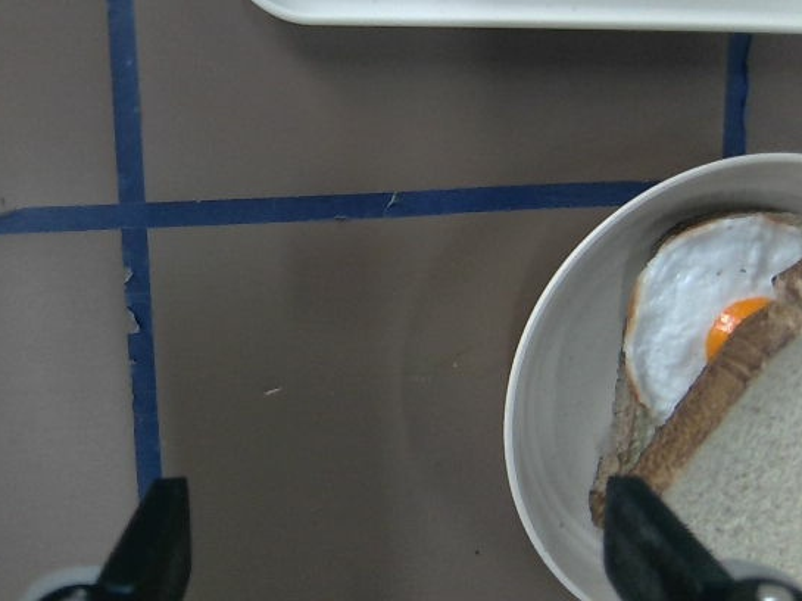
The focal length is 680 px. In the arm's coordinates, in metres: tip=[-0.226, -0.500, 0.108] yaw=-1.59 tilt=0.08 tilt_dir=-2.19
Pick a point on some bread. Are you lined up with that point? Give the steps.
Bread: at (724, 461)
Where the gripper would land: (348, 349)
Offset right in the image ≈ 0.132 m
Offset up in the image ≈ -0.032 m
Image right, in the arm's axes = (cos(yaw), sin(yaw)) = (cos(-1.59), sin(-1.59)) = (-0.019, -1.000)
Image up, in the arm's axes = (-sin(yaw), cos(yaw)) = (1.000, -0.019)
Move = offset right × image right + offset up × image up = 0.132 × (-0.019, -1.000) + (-0.032) × (1.000, -0.019) = (-0.035, -0.131) m
New position = tip + move = (-0.226, -0.500) + (-0.035, -0.131) = (-0.261, -0.631) m
Distance to move = √((-0.035)² + (-0.131)²) = 0.136 m
Lined up (within 0.02 m)? 0.136 ≥ 0.02, so no
